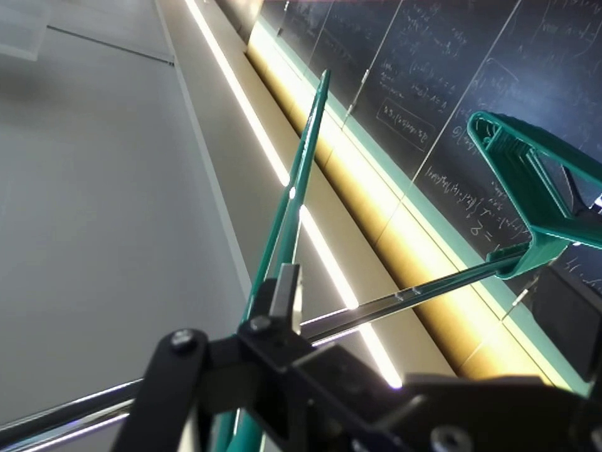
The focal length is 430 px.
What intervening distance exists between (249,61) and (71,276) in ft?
14.687

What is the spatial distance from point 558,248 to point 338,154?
9.463ft

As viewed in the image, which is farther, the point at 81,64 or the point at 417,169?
the point at 81,64

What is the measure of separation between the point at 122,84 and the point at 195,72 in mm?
1010

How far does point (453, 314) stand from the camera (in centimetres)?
238.3

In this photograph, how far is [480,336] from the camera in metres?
2.211

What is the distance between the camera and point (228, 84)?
4.782 meters

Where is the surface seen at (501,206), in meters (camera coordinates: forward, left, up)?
(2.168, -1.049, 0.100)

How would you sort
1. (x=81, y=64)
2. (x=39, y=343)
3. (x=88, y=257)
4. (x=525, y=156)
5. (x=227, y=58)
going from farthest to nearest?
(x=227, y=58), (x=81, y=64), (x=88, y=257), (x=39, y=343), (x=525, y=156)

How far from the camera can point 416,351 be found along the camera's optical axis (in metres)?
2.334

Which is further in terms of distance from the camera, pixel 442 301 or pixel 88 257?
pixel 442 301

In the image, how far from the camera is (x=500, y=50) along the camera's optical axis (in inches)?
89.14

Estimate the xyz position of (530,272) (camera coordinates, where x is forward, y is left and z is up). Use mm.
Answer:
(1981, -1097, -221)

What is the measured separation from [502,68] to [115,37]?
158.04 inches

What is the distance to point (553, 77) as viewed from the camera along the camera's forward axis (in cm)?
198.3

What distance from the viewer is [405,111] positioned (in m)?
2.916

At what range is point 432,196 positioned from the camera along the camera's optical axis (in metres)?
2.623

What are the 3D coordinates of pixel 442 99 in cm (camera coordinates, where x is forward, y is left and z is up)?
(261.9, -88.4, 78.8)

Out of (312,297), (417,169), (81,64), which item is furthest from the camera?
(81,64)

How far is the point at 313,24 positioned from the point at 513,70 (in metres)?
2.605

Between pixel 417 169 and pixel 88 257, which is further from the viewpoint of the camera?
pixel 417 169

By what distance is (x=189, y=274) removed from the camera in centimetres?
235.9

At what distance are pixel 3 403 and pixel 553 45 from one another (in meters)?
2.724
